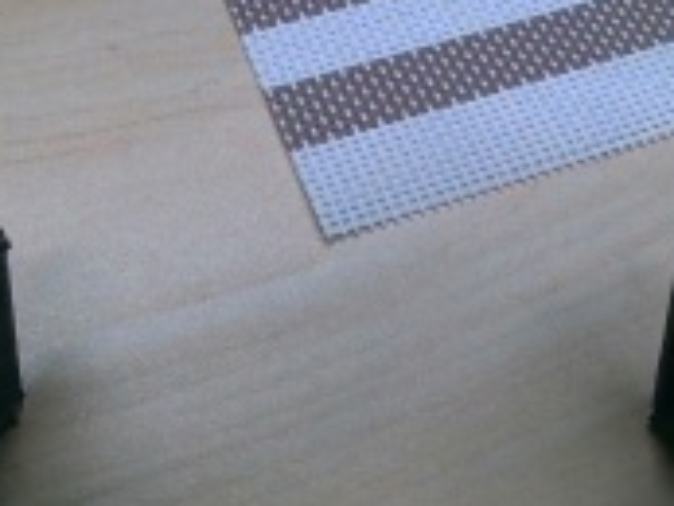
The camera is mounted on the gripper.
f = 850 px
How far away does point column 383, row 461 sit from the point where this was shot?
~10.0 centimeters

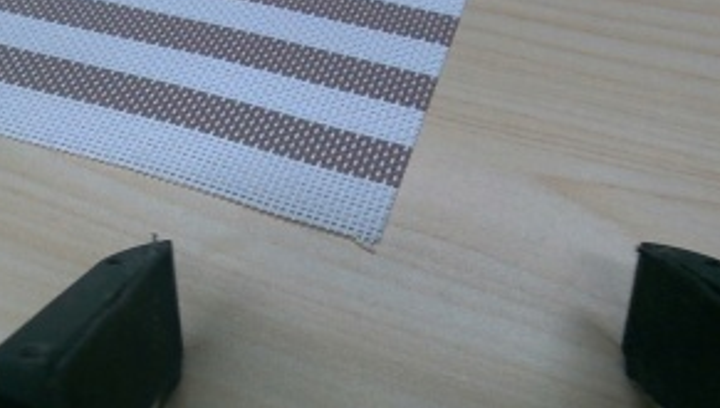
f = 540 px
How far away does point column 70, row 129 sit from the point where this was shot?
~12.8 centimeters

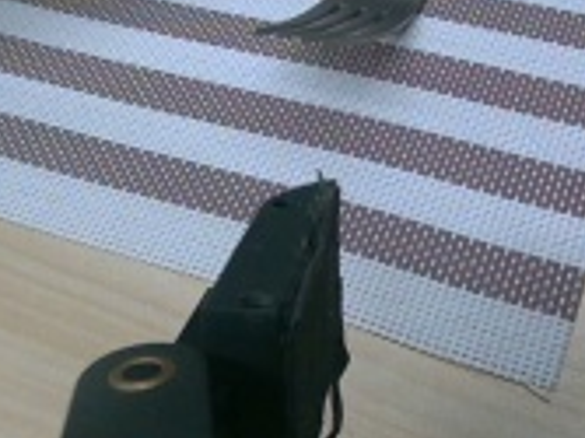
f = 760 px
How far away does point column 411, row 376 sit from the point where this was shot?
~14.3 centimeters

